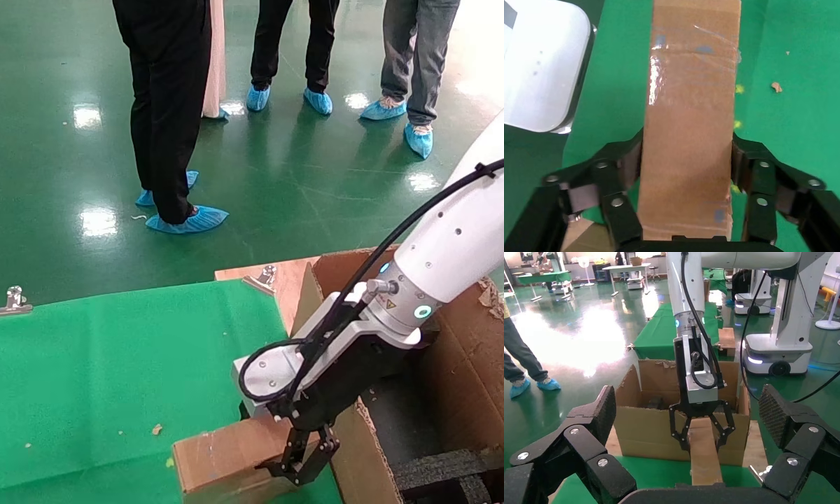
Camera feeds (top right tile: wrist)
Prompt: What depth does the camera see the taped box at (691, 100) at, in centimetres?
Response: 13.9 centimetres

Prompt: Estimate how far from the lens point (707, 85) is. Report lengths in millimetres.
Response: 138 millimetres

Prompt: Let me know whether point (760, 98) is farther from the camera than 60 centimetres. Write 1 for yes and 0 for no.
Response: 0

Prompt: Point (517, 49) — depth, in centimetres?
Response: 74.3 centimetres

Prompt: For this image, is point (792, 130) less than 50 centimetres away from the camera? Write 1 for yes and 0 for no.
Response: 1

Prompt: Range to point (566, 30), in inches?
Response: 28.9 inches

